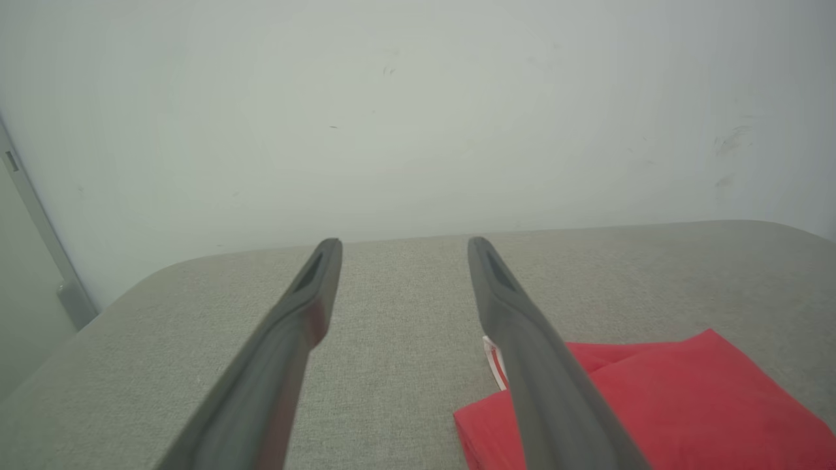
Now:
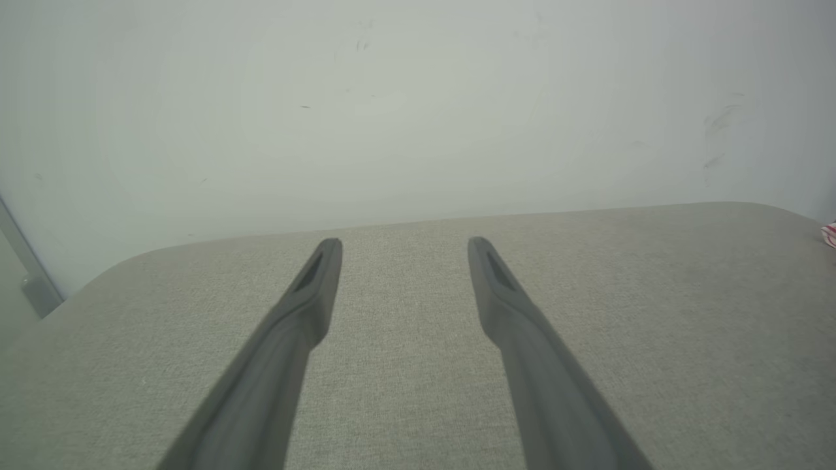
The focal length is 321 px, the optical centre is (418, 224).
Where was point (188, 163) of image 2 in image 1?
[222, 178]
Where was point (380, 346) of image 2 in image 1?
[414, 350]
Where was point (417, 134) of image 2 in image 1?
[437, 152]
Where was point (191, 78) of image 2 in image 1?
[229, 99]
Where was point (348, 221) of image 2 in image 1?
[370, 234]
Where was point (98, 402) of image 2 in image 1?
[158, 397]
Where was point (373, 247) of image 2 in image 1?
[399, 259]
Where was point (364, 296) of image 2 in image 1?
[396, 305]
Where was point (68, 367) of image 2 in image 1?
[125, 365]
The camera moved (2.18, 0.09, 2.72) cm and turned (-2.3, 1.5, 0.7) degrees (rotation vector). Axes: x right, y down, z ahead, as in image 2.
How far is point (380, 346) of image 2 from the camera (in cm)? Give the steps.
Same point in image 1: (414, 350)
Lens distortion: small
Without the rotation = (414, 350) rotated by (2.3, -1.5, -0.7) degrees = (407, 336)
Shift in x = 407 − 380 = 27 px
Pixels from centre = 407 − 418 = -11 px
Depth = (focal length × move right − pixels from centre × move ahead) / shift = (321 × 2.18 − (-11) × 2.72) / 27 = (699.78 − (-29.92)) / 27 = 729.7 / 27 = 27.0 cm
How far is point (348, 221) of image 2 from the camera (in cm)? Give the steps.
Same point in image 1: (370, 234)
Lens distortion: small
Without the rotation = (370, 234) rotated by (2.3, -1.5, -0.7) degrees = (361, 222)
Shift in x = 361 − 348 = 13 px
Pixels from centre = 361 − 418 = -57 px
Depth = (focal length × move right − pixels from centre × move ahead) / shift = (321 × 2.18 − (-57) × 2.72) / 13 = (699.78 − (-155.04)) / 13 = 854.82 / 13 = 65.8 cm
